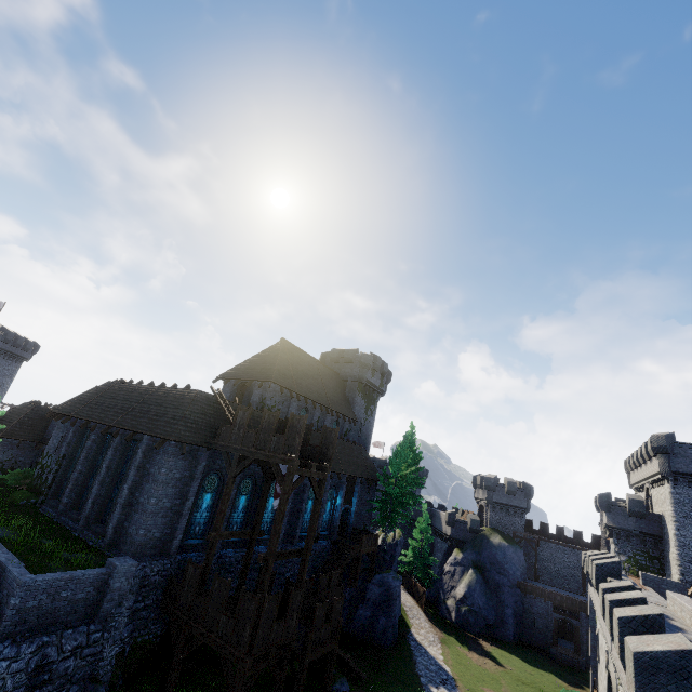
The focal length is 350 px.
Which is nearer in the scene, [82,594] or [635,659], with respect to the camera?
[635,659]

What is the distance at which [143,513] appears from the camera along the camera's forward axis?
18109mm

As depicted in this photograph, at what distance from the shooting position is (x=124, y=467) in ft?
67.1

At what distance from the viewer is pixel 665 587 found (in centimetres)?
3053

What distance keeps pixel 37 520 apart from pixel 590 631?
45.3m

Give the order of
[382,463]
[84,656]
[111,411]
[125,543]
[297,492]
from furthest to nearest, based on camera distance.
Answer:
[382,463] → [297,492] → [111,411] → [125,543] → [84,656]

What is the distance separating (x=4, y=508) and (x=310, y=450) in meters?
21.5

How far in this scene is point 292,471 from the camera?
1684 centimetres

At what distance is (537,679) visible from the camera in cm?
3142

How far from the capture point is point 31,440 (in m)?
32.1

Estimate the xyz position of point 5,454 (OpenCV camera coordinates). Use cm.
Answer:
(-3045, 973, 3098)

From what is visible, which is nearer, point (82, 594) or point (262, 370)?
point (82, 594)

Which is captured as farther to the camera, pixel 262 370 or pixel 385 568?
pixel 385 568

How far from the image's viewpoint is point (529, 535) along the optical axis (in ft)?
150

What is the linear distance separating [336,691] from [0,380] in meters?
65.6

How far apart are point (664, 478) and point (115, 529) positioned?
46738 millimetres

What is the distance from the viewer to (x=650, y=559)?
35.1m

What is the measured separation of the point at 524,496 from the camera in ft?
161

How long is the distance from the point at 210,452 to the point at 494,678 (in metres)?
32.4

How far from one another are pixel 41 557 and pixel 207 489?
7.61m

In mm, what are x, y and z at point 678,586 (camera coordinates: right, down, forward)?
(29008, 20990, 30188)

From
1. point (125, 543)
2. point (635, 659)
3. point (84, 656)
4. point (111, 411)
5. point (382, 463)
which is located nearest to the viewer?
point (635, 659)

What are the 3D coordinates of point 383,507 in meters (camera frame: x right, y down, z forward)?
(3.77, 16.32, 34.94)
